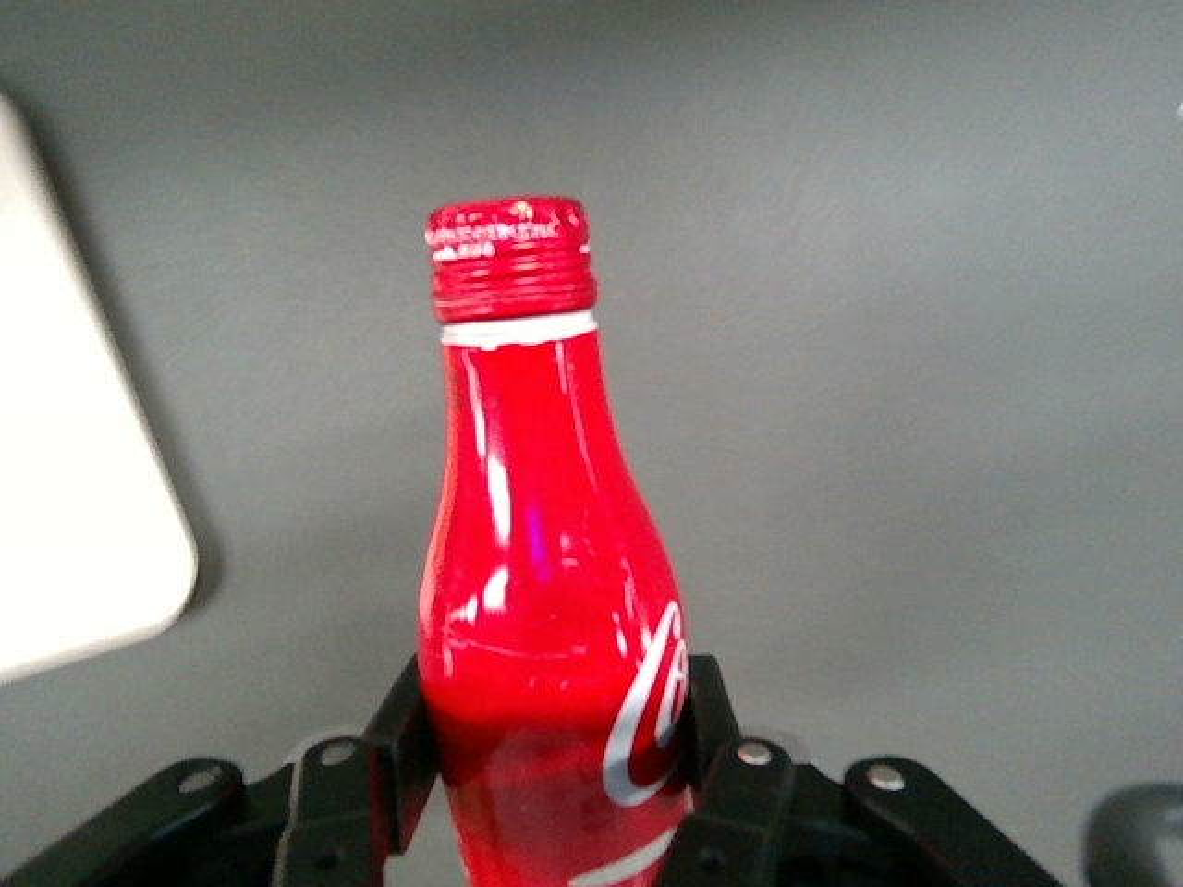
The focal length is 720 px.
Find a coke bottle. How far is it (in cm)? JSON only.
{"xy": [551, 629], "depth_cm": 10.9}
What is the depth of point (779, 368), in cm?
34.1
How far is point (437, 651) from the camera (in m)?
0.118
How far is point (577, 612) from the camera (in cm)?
11.0
